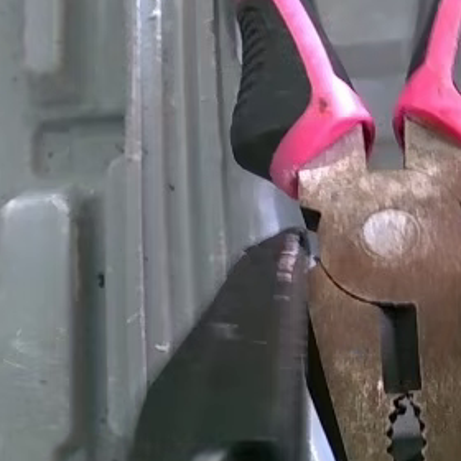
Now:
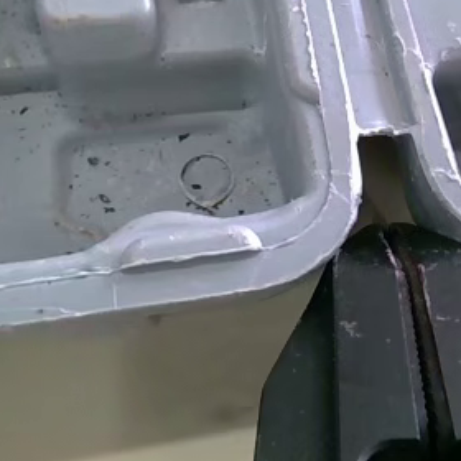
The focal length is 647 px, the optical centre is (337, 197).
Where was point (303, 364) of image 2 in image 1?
on the gripper
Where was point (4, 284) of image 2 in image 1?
out of view
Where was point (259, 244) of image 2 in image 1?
out of view
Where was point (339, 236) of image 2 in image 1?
out of view
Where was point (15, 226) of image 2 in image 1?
out of view
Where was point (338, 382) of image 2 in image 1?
on the gripper
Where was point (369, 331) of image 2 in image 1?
out of view
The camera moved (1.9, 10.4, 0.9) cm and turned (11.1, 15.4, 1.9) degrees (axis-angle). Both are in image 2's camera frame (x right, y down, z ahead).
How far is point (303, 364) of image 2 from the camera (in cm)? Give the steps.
Same point in image 1: it moves with the camera, so can't triangulate
Estimated depth ≈ 6.7 cm
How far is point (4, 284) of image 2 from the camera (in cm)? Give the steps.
Same point in image 1: out of view, so can't triangulate
Estimated depth ≈ 7.1 cm
